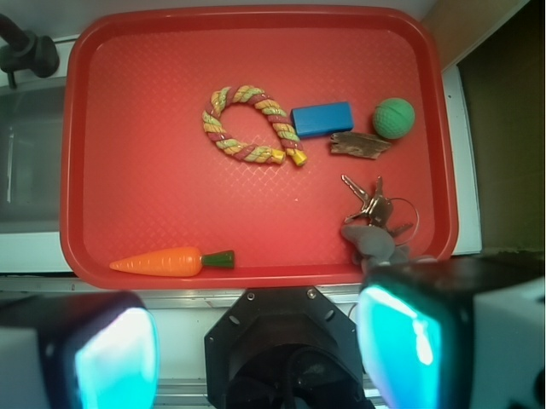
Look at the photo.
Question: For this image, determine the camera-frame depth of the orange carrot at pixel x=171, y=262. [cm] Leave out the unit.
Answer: 26.5

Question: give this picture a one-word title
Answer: assortment

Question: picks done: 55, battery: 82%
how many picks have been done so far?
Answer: 55 picks have been done so far.

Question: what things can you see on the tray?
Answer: there's a twisted rope, a blue block, a green ball, a brown scrap of wood or bark, a bunch of keys and a carrot.

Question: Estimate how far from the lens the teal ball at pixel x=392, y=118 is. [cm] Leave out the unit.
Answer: 27.5

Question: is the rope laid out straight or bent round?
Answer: bent into a loop

